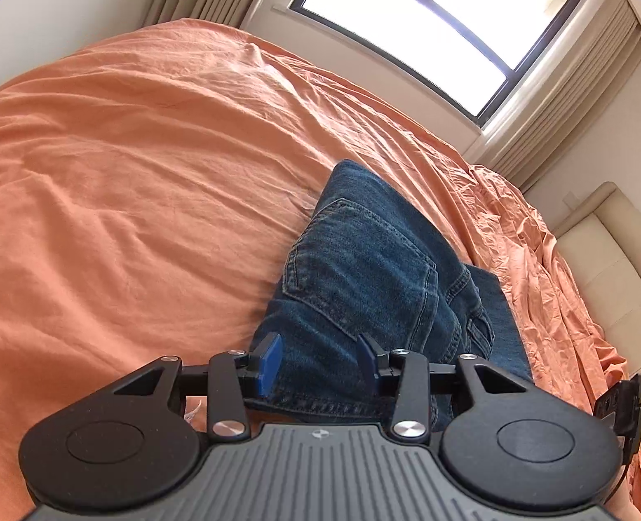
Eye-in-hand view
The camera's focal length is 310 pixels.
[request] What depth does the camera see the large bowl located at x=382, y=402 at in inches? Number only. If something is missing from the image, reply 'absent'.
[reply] absent
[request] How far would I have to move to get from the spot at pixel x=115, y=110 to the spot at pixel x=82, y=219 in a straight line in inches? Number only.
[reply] 7
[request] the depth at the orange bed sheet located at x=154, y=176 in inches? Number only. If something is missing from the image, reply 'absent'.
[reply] 10
